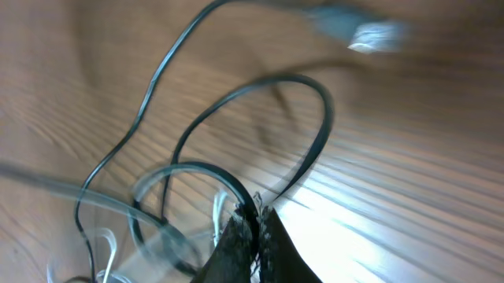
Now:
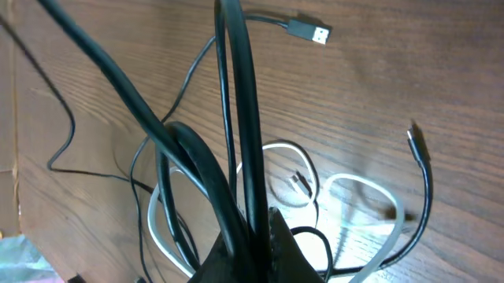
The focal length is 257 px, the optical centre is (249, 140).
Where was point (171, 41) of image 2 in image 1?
[123, 35]
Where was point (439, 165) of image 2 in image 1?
out of view
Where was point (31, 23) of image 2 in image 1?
out of view
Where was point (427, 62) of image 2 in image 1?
out of view
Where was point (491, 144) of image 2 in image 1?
out of view
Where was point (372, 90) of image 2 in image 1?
[468, 140]
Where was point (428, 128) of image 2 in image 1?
out of view
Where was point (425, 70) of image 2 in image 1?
out of view
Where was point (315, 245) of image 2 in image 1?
out of view
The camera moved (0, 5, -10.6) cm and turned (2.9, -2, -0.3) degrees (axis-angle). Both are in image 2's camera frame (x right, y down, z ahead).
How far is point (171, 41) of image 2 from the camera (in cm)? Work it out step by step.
Same point in image 1: (123, 35)
Lens distortion: small
Without the rotation = (123, 35) rotated by (-2.9, 2, 0.3) degrees = (137, 51)
Parallax in x = 137 - 171 = -34 px
Pixels from centre = 137 - 249 = -112 px
Depth = (focal length * move right - pixels from centre * move ahead) / parallax = (257 * 0 - (-112) * (-10.6)) / (-34) = (0 - 1187.2) / (-34) = -1187.2 / (-34) = 34.9 cm
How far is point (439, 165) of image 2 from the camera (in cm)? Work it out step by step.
Same point in image 1: out of view, so can't triangulate
Depth by eye: about 20.0 cm
